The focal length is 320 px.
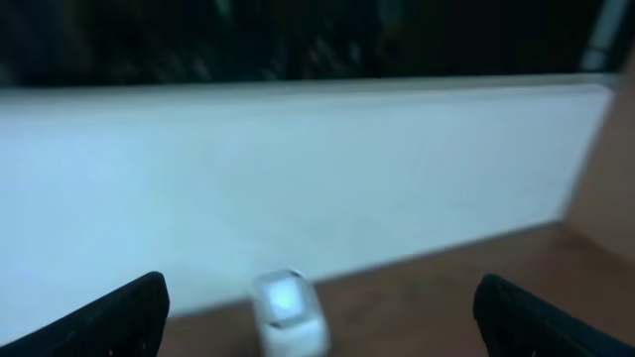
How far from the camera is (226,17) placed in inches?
17.88

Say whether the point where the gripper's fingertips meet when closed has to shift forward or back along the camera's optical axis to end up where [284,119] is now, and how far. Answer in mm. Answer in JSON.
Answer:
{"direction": "forward", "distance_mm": 370}

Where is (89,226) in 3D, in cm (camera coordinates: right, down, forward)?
(-31.5, 6.5, 43.7)

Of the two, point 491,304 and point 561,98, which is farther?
point 561,98

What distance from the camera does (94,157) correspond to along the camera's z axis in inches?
15.78

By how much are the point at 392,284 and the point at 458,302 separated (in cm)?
12.7

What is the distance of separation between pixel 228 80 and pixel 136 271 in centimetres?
32.4

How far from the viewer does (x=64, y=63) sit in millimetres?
409

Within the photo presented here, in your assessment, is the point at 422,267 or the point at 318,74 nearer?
the point at 318,74

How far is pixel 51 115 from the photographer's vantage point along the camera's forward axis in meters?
0.371

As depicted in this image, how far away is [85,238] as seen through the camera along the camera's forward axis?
44.3 cm

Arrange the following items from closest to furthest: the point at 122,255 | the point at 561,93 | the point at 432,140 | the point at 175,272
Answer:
the point at 122,255 → the point at 175,272 → the point at 432,140 → the point at 561,93

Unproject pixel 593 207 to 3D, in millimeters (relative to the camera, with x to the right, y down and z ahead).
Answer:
(653, 69, 760)

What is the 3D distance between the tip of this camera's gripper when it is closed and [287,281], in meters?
0.448

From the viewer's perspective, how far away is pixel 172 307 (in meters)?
0.546

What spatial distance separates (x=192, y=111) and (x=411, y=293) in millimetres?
504

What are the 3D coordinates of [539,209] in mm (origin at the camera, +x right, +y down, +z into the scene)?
(562, 79, 819)

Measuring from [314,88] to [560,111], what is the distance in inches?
21.40

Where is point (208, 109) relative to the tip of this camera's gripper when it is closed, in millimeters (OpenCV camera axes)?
(-146, -126, 330)

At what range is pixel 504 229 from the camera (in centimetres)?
80.2

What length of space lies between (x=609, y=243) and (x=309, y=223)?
2.359 feet

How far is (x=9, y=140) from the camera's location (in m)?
0.364

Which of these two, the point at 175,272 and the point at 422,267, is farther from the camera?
the point at 422,267

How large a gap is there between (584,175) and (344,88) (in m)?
0.664

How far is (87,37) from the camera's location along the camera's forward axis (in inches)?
16.09

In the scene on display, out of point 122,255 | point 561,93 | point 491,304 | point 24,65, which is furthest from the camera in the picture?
point 561,93

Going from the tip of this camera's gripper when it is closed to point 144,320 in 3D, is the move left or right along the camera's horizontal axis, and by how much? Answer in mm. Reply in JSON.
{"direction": "left", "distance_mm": 47}
